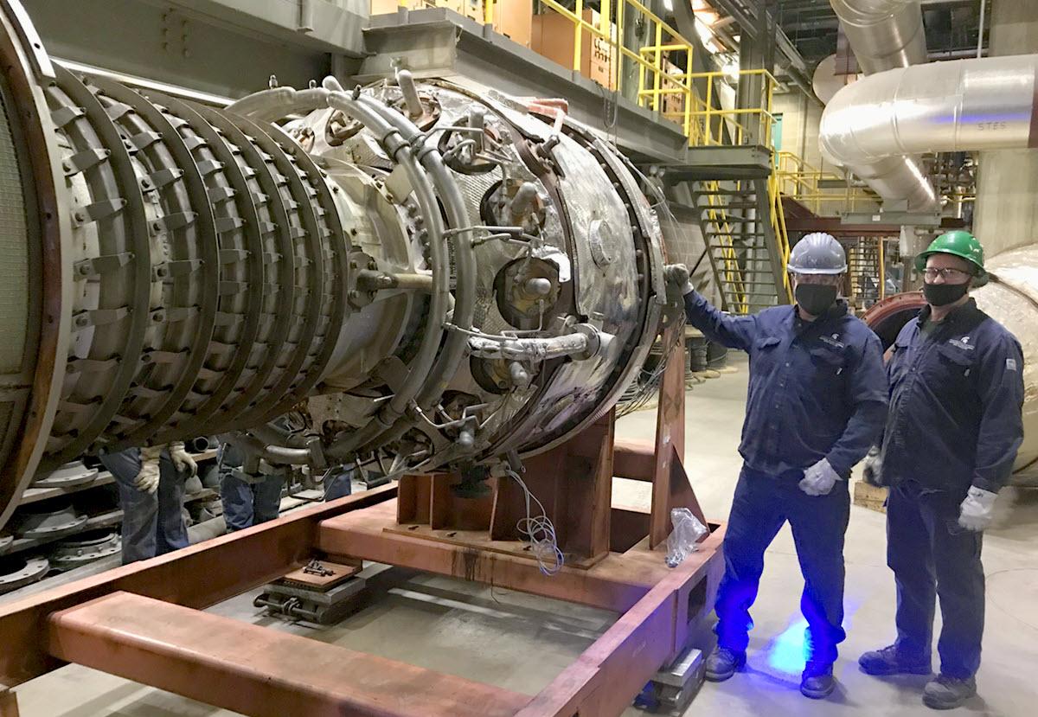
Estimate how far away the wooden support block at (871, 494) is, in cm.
541.4
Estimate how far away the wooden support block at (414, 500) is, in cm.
371.5
